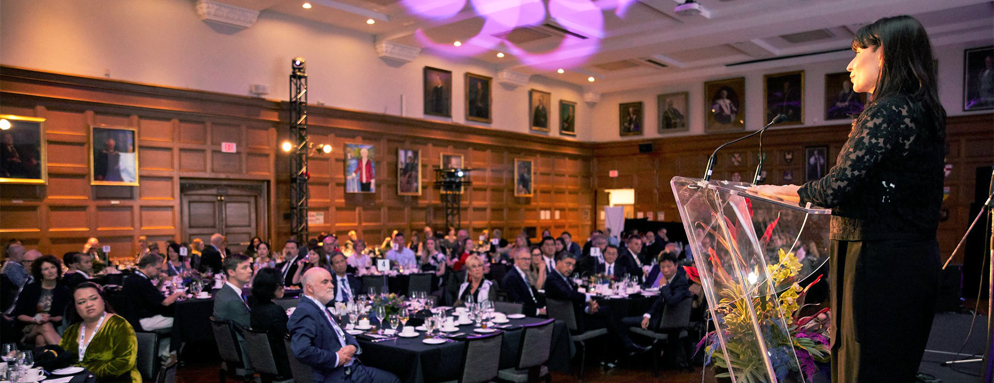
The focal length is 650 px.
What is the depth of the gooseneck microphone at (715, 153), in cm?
196.1
